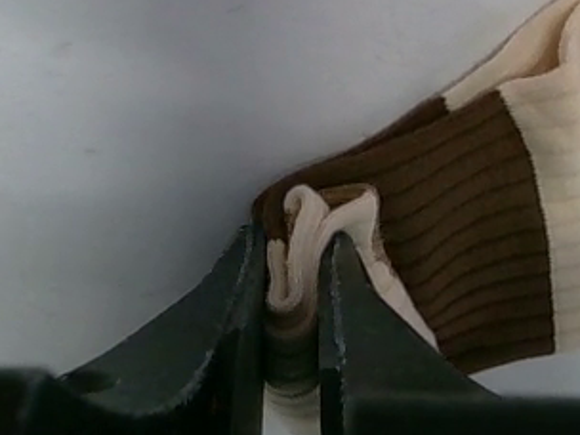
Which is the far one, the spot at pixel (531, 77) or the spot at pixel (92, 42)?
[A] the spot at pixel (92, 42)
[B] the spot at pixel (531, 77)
[B] the spot at pixel (531, 77)
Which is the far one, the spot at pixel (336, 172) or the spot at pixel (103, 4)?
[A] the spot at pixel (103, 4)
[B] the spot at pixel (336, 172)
[B] the spot at pixel (336, 172)
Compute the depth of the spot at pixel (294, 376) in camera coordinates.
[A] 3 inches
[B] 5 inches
[B] 5 inches
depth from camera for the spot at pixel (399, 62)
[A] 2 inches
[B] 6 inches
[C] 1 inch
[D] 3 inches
[B] 6 inches
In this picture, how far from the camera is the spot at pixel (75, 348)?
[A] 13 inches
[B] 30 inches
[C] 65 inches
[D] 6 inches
[D] 6 inches
